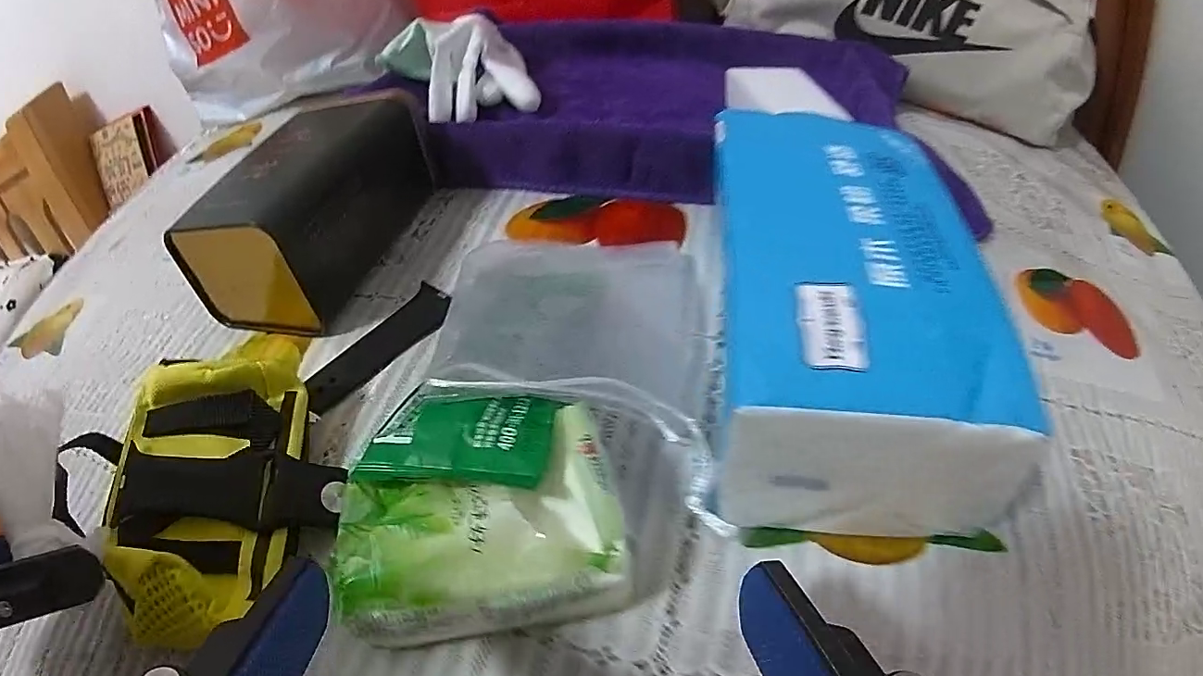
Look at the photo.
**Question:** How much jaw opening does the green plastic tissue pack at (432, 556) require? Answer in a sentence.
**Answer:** The green plastic tissue pack at (432, 556) has a width of 7 cm.

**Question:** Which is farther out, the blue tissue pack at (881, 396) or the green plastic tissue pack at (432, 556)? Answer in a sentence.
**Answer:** Ranking the blue tissue pack at (881, 396) and the green plastic tissue pack at (432, 556) by depth, the farther comes out as the green plastic tissue pack.

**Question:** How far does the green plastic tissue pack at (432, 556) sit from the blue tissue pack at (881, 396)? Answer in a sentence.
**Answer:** The 3D distance between the blue tissue pack at (881, 396) and the green plastic tissue pack at (432, 556) comes to 11 cm.

